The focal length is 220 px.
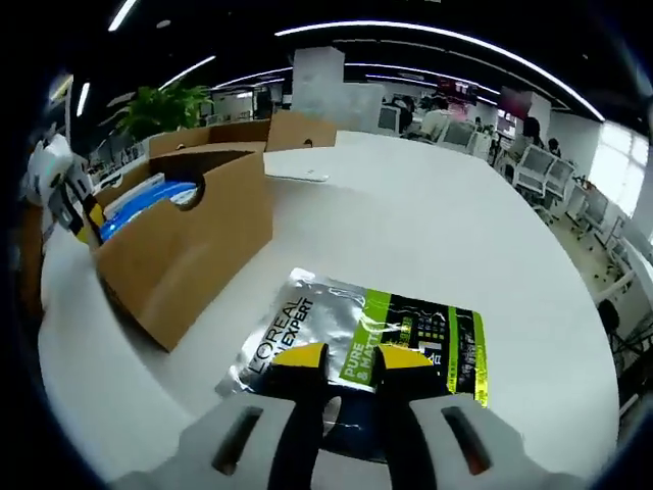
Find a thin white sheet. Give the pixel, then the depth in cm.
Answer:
(296, 176), 36.5 cm

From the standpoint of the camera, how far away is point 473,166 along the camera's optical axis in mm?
549

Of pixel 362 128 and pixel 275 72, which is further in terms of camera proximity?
pixel 275 72

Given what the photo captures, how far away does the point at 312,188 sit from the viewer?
1.059 ft

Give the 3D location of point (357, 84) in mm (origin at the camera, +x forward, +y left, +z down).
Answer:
(786, -78, -769)

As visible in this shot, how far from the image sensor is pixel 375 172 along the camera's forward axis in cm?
39.9

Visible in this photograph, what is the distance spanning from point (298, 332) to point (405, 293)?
89 mm

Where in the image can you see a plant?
(163, 107)

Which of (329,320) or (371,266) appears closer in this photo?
(329,320)

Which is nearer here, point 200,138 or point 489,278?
point 489,278

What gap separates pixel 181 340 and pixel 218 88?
674.3 cm

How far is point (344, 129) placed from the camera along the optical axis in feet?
2.851

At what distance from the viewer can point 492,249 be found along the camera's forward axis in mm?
217

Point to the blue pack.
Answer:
(143, 196)

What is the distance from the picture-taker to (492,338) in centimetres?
12.8

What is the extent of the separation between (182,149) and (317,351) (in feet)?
1.353

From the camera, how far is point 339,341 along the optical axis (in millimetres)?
128

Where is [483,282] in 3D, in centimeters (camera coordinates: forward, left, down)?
(17.6, -13.9, 3.2)

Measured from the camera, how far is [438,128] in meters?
1.868

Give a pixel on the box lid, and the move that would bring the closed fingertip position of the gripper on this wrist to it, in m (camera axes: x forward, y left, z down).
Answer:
(296, 128), offset (0.064, 0.057, -0.179)

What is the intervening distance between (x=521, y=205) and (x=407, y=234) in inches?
14.20
